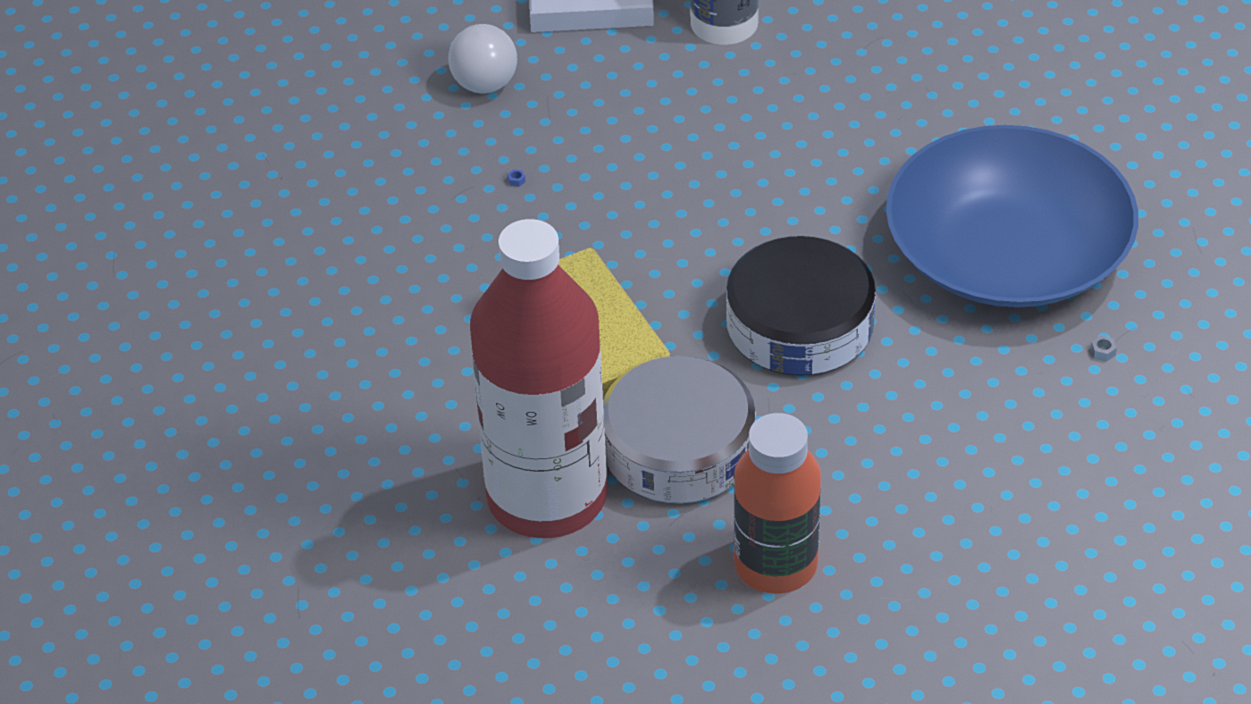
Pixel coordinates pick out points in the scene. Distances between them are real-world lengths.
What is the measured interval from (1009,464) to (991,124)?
0.900 ft

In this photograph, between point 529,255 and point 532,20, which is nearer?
point 529,255

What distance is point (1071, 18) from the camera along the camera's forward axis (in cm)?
187.4

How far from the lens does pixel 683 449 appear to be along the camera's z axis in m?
1.59

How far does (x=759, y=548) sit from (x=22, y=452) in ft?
1.40

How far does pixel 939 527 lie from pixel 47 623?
0.48 meters

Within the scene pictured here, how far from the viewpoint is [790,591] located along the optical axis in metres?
1.57

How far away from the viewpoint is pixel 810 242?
1.70 meters

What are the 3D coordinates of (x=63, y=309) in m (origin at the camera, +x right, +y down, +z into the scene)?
(-0.330, -0.025, 1.724)

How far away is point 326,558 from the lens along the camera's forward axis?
5.223 ft

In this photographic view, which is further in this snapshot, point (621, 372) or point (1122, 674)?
point (621, 372)

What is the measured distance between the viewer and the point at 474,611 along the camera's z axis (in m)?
1.56

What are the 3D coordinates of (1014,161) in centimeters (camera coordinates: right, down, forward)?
(23.4, -11.5, 176.3)

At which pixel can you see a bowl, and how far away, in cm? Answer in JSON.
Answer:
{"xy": [1011, 214], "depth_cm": 175.0}

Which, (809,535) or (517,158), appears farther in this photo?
(517,158)

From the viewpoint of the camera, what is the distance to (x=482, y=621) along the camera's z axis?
156.0cm

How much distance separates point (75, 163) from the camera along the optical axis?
1.81 meters

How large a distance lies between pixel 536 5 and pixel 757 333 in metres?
0.33
